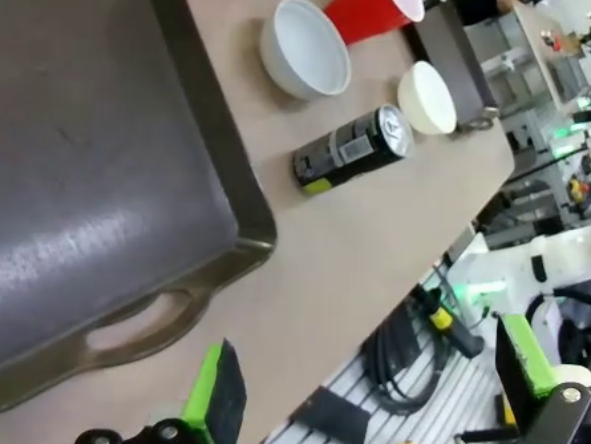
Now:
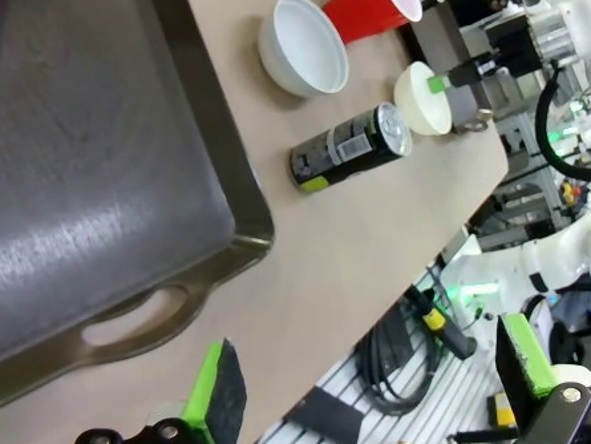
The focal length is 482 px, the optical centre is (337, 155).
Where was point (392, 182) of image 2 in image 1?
[395, 183]
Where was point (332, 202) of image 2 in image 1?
[335, 204]
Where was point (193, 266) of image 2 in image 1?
[196, 270]
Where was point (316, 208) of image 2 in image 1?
[319, 210]
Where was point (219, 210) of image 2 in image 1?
[222, 214]
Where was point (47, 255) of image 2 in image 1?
[50, 261]
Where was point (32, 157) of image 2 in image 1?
[34, 164]
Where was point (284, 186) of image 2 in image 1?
[287, 189]
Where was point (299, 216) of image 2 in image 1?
[302, 218]
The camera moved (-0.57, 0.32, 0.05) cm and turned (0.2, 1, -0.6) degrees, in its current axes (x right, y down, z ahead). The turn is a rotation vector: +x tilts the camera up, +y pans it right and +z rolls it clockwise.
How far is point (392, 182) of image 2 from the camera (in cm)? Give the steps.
Same point in image 1: (395, 183)
Lens distortion: small
Corrected for the turn = (395, 183) rotated by (-0.2, -1, 0.6) degrees = (386, 185)
Disparity in x = 386 - 392 = -6 px, too small to triangulate
Depth: about 66.2 cm
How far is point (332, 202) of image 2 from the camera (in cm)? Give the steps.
Same point in image 1: (335, 204)
Lens distortion: small
Corrected for the turn = (335, 204) rotated by (-0.2, -1, 0.6) degrees = (326, 206)
Disparity in x = 326 - 332 = -6 px, too small to triangulate
Depth: about 53.1 cm
